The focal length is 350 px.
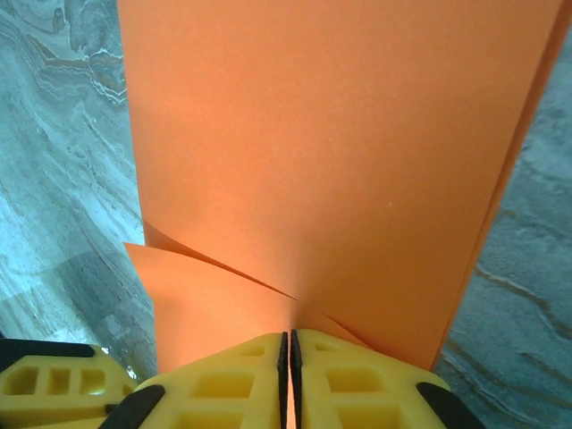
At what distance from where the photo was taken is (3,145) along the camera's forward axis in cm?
18.8

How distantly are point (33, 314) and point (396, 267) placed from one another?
281mm

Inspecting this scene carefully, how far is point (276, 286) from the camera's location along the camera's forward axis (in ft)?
0.305

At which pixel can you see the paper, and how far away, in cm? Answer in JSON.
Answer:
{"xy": [340, 161], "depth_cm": 7.1}

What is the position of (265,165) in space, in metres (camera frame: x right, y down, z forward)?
(-0.005, -0.012, 0.083)

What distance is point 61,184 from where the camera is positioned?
158mm

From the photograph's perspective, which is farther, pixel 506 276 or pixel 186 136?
pixel 186 136

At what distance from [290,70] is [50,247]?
0.597 feet

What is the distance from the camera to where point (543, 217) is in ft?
0.177

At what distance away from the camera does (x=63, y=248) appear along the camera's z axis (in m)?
0.179

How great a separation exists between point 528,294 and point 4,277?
343 millimetres

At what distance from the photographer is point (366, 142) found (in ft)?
0.219

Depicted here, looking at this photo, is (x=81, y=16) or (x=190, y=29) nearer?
(x=190, y=29)

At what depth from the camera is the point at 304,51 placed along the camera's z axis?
69mm

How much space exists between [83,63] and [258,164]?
0.267ft

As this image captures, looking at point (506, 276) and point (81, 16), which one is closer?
point (506, 276)

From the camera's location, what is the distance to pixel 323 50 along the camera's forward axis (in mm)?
66

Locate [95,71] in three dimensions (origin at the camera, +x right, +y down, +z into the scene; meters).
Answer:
(-0.064, -0.048, 0.116)
